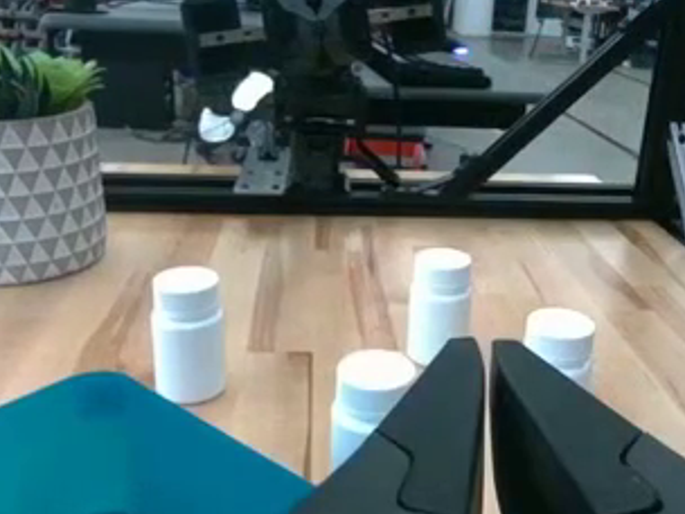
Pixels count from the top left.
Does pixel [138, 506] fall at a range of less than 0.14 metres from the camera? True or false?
false
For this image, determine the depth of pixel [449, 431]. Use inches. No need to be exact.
3
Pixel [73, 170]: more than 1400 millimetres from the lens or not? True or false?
false
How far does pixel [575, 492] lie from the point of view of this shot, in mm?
63
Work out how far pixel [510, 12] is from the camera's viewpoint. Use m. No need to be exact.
3.79
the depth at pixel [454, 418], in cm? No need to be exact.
8
